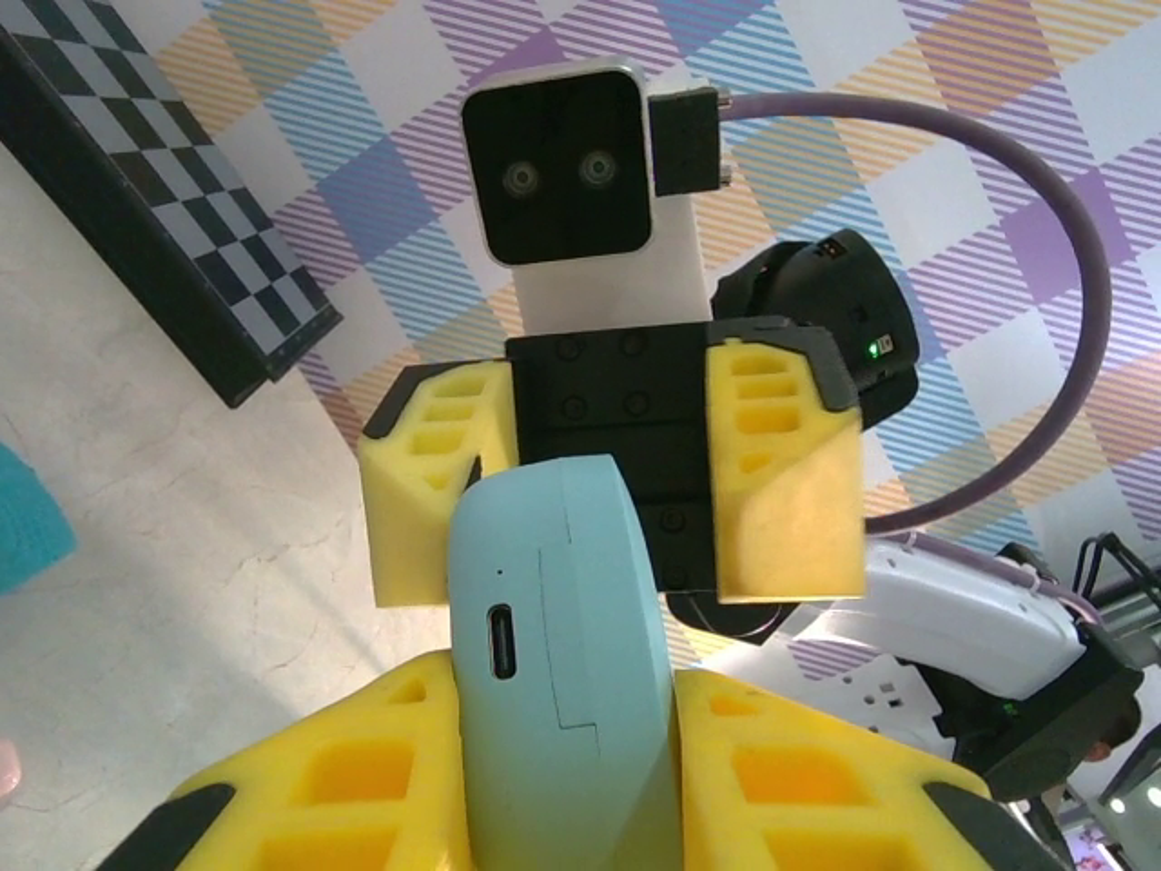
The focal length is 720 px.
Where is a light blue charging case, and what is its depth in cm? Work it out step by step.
Pixel: (570, 735)
Edges: (456, 680), (666, 659)
Apparent size = sqrt((666 - 456)**2 + (680 - 659)**2) = 211 px
Real size ~ 2.4 cm
Distance from the camera = focal length * real size / apparent size = 720 * 2.4 / 211 = 8.2 cm
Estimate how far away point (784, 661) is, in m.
0.751
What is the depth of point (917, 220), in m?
0.640
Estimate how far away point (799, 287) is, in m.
0.244
